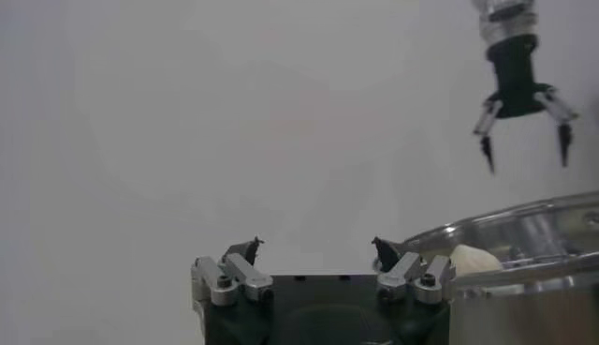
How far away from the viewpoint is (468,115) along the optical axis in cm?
75.5

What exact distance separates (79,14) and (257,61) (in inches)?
14.34

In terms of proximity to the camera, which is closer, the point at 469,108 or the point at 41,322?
the point at 41,322

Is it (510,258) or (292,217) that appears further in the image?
(292,217)

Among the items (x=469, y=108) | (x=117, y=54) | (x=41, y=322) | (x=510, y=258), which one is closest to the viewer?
(x=510, y=258)

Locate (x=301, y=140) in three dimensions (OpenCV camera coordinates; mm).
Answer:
(2, -72, 664)

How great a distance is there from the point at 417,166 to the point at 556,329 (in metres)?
0.540

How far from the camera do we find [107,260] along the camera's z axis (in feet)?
1.855

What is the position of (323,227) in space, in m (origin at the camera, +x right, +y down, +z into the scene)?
(0.047, 0.112, 0.646)

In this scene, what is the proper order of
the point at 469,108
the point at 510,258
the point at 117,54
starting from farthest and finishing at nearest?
the point at 469,108
the point at 117,54
the point at 510,258

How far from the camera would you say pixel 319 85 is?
0.690m

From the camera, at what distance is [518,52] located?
0.440 m

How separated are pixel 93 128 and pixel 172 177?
0.579 feet

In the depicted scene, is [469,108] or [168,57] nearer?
[168,57]

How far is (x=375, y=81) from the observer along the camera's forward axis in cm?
71.9

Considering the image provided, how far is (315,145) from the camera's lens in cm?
66.8

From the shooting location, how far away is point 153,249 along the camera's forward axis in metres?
0.582

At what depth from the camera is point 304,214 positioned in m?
0.643

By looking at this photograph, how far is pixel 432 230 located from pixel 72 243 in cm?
62.4

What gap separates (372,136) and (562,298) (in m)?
0.532

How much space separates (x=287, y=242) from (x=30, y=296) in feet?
1.520

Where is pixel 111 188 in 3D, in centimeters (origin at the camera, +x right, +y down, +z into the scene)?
(-36.1, 2.9, 58.3)

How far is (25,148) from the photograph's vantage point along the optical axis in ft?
1.850
